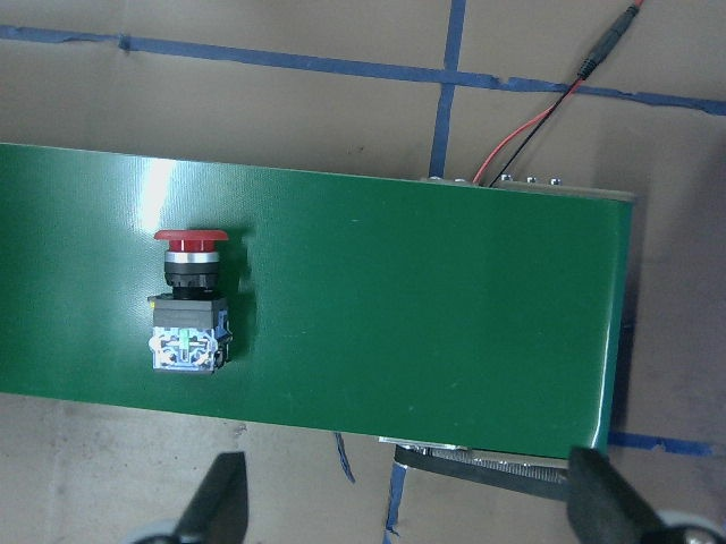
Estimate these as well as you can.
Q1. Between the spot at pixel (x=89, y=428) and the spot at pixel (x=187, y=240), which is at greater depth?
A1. the spot at pixel (x=89, y=428)

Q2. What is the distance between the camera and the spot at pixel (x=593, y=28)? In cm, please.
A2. 36.9 cm

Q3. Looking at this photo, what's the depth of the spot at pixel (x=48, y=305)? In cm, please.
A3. 31.6 cm

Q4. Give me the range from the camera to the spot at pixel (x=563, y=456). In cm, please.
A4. 30.3 cm

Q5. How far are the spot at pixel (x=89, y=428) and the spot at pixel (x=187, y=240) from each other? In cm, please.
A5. 19.3 cm

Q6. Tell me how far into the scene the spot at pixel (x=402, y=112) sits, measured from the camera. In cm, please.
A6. 37.5 cm

